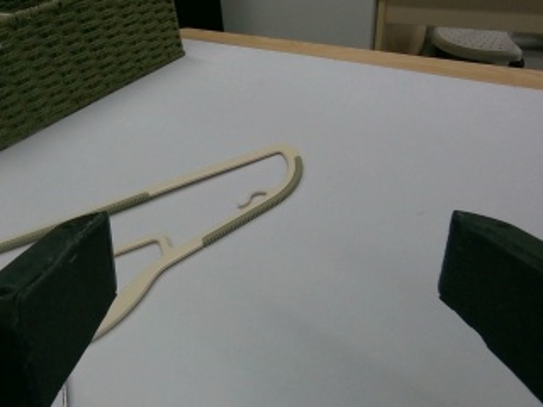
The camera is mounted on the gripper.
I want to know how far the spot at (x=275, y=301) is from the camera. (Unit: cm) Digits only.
22.0
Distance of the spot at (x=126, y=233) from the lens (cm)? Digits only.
27.2
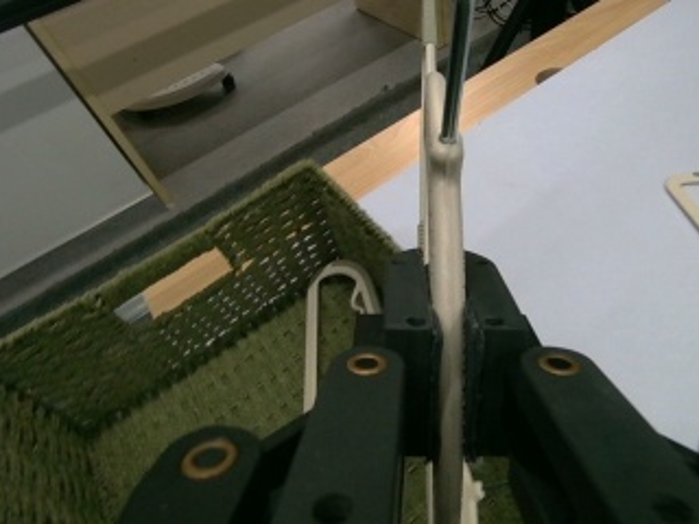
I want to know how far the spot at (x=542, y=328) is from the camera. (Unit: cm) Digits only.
35.7
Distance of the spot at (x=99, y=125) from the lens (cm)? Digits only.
126.1
